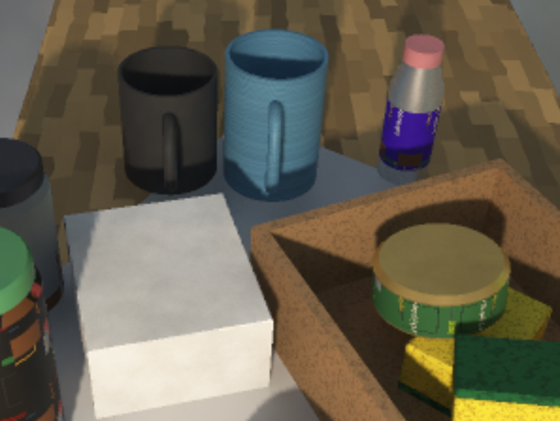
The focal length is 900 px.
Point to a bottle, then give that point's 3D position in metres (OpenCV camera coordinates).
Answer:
(411, 112), at (0.103, -0.076, 0.709)

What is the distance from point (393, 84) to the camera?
0.712m

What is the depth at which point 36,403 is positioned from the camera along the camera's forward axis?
1.571ft

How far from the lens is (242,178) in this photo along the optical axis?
2.368ft

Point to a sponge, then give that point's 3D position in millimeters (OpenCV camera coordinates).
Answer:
(540,393), at (135, 95, 469)

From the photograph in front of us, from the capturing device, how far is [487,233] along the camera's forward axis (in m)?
0.683

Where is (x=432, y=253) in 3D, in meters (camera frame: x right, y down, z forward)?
(0.096, 0.028, 0.571)

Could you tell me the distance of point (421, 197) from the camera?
633 mm

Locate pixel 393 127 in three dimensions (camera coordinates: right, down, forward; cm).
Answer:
(9.0, -6.6, 72.6)

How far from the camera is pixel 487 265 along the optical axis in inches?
21.97

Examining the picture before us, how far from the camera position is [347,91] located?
866 mm

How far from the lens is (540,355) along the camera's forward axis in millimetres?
502
